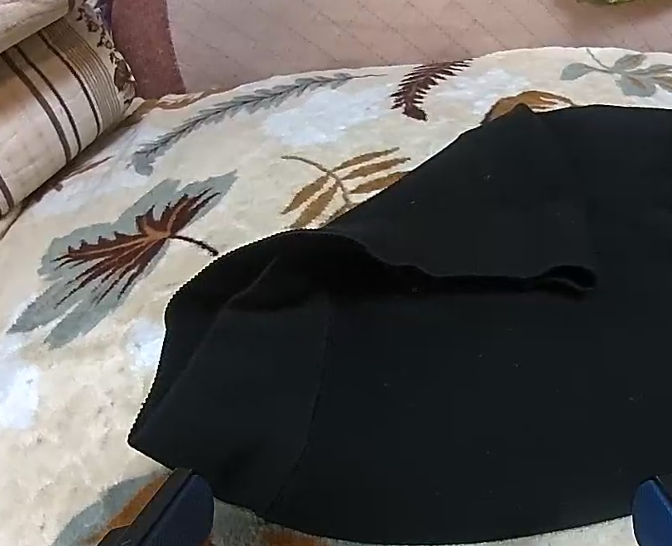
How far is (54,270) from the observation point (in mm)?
310

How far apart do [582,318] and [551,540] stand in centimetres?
9.4

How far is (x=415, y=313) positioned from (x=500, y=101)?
0.269m

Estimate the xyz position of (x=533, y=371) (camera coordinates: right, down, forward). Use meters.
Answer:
(0.075, 0.037, 0.182)

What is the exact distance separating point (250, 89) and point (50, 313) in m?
0.319

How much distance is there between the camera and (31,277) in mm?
310

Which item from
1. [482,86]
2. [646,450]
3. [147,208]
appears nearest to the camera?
[646,450]

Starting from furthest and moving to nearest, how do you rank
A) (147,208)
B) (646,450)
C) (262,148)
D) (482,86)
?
1. (482,86)
2. (262,148)
3. (147,208)
4. (646,450)

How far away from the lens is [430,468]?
164 mm

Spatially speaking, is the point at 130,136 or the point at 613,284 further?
the point at 130,136

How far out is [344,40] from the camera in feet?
1.750

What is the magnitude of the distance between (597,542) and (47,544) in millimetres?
215

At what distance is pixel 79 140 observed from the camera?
408 mm

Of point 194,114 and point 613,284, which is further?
point 194,114

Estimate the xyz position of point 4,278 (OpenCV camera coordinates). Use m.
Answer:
(-0.244, -0.005, 0.317)

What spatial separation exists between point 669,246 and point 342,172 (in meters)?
0.207

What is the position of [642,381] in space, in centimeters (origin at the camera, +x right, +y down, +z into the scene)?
(11.9, 4.1, 17.0)

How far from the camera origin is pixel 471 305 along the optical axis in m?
0.208

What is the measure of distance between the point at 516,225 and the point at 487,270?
0.032m

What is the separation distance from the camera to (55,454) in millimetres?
200

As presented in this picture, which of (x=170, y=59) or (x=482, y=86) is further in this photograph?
(x=170, y=59)

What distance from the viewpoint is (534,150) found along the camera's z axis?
280 mm

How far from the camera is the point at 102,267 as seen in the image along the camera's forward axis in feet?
0.982
